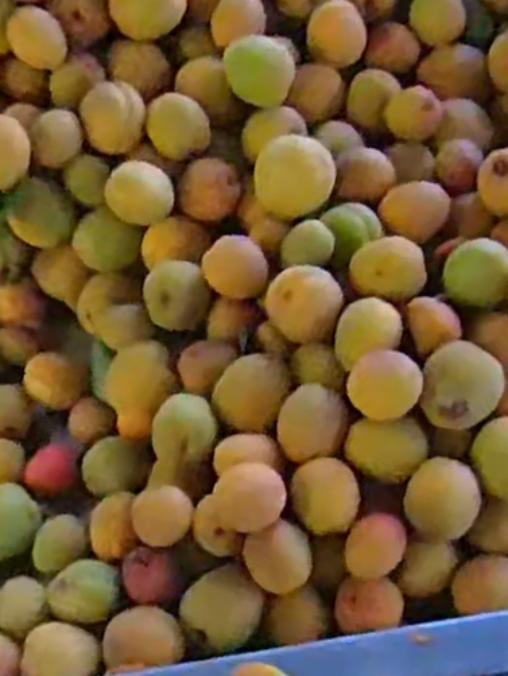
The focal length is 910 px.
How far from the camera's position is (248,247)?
0.50 meters

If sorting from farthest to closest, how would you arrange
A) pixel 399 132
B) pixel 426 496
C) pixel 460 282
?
pixel 399 132 → pixel 460 282 → pixel 426 496

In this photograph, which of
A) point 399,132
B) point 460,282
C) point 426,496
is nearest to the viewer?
point 426,496

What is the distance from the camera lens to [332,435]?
458 millimetres

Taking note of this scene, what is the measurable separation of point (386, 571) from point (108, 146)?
0.971 feet

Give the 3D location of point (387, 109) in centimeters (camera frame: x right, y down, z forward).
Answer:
(8.0, -13.5, 54.4)

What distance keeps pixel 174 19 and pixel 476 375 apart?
0.30 m

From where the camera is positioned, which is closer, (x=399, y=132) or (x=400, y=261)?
(x=400, y=261)

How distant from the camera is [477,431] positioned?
452 millimetres

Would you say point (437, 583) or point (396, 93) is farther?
point (396, 93)

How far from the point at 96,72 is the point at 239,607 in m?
0.34

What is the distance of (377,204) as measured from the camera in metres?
0.52

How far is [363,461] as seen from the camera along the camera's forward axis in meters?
0.45

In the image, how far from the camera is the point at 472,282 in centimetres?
47.5

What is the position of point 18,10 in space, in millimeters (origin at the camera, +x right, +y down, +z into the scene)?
(-138, -192, 554)

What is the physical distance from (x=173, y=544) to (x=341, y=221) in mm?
201

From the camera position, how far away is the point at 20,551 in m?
0.48

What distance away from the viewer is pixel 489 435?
45.1 centimetres

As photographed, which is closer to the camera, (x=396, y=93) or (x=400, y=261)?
(x=400, y=261)

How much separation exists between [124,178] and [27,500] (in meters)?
0.19

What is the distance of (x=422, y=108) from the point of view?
1.736ft

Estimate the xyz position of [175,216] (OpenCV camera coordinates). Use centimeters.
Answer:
(-4.6, -7.2, 54.4)

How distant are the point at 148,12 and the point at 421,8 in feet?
0.56
